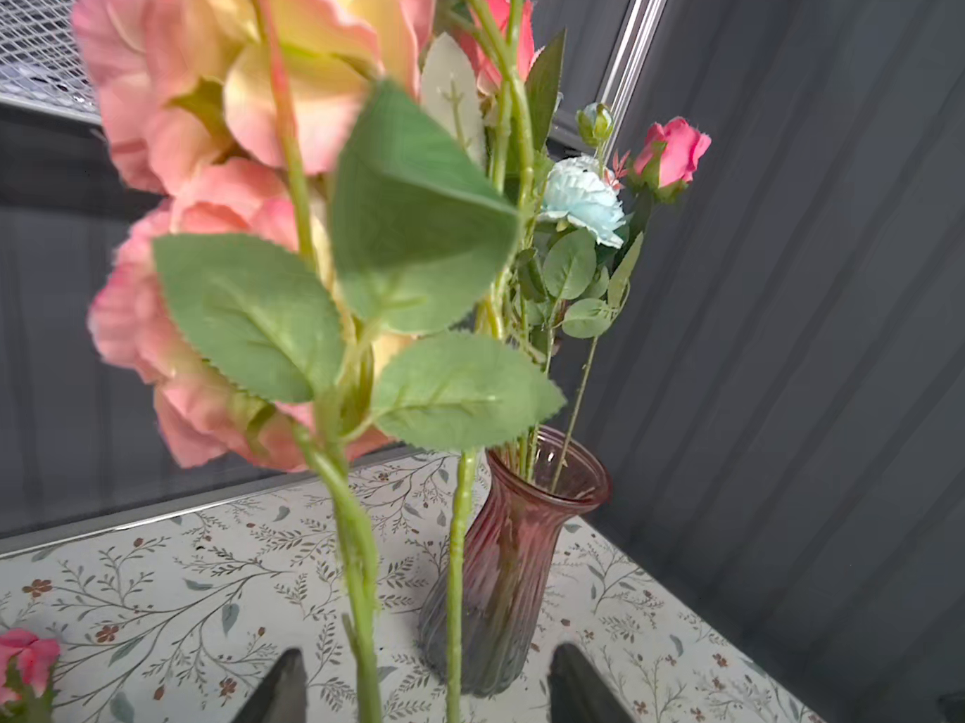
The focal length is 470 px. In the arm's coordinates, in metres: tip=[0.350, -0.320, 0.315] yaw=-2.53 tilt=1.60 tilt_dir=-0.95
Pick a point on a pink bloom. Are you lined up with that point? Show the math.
Pink bloom: at (688, 142)
Where the gripper would land if lowered vertically: below the picture
Gap right in the picture ≈ 0.180 m
Gap up in the picture ≈ 0.358 m
Picture right, in the arm's axes = (cos(yaw), sin(yaw)) = (cos(-2.53), sin(-2.53)) = (-0.819, -0.574)
Picture up, in the arm's axes = (-sin(yaw), cos(yaw)) = (0.574, -0.819)
Move = gap right × picture right + gap up × picture up = 0.180 × (-0.819, -0.574) + 0.358 × (0.574, -0.819) = (0.058, -0.397) m
Goal = tip + move = (0.350, -0.320) + (0.058, -0.397) = (0.408, -0.717) m
Distance to move = √(0.058² + (-0.397)²) = 0.401 m
Lined up (within 0.02 m)? 0.401 ≥ 0.02, so no
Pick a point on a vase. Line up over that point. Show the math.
Vase: at (519, 522)
Where the gripper would land if lowered vertically: below the picture
Gap right in the picture ≈ 0.103 m
Gap up in the picture ≈ 0.221 m
Picture right, in the arm's axes = (cos(yaw), sin(yaw)) = (cos(-2.53), sin(-2.53)) = (-0.819, -0.574)
Picture up, in the arm's axes = (-sin(yaw), cos(yaw)) = (0.574, -0.819)
Move = gap right × picture right + gap up × picture up = 0.103 × (-0.819, -0.574) + 0.221 × (0.574, -0.819) = (0.042, -0.240) m
Goal = tip + move = (0.350, -0.320) + (0.042, -0.240) = (0.392, -0.560) m
Distance to move = √(0.042² + (-0.240)²) = 0.244 m
Lined up already (within 0.02 m)? 0.244 ≥ 0.02, so no
